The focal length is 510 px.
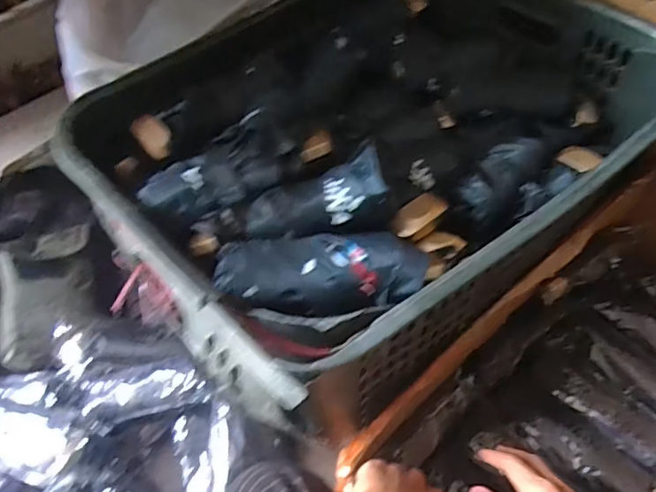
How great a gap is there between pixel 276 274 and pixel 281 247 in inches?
0.84

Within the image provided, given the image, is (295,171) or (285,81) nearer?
(295,171)

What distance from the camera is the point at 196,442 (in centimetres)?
58.5

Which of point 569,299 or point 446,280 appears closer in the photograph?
point 446,280

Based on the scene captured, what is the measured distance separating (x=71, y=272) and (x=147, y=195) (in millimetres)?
293

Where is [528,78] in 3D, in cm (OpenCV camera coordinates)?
(22.8, -19.1, 58.1)

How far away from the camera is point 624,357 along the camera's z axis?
58.3 centimetres

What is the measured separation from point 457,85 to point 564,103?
11.8 cm

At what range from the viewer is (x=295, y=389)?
0.334 metres

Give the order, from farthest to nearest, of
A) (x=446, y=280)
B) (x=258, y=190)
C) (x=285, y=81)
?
(x=285, y=81)
(x=258, y=190)
(x=446, y=280)

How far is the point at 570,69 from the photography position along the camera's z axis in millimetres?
587

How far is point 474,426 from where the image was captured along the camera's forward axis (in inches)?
22.16

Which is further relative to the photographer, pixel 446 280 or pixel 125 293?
pixel 125 293

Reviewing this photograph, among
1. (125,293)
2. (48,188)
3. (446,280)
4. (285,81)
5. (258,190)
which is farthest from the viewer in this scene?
(48,188)

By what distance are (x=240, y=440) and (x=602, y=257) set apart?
49.6cm

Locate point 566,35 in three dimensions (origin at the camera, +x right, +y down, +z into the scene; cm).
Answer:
(27.0, -23.8, 57.9)

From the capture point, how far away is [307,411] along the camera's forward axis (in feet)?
1.536

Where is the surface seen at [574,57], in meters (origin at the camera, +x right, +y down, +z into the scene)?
(0.281, -0.215, 0.581)

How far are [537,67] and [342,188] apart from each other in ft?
1.124

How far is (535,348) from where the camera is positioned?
60.7cm

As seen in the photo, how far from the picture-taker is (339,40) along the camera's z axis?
2.075ft

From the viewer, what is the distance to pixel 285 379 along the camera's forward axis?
13.28 inches

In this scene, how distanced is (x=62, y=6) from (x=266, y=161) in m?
0.506
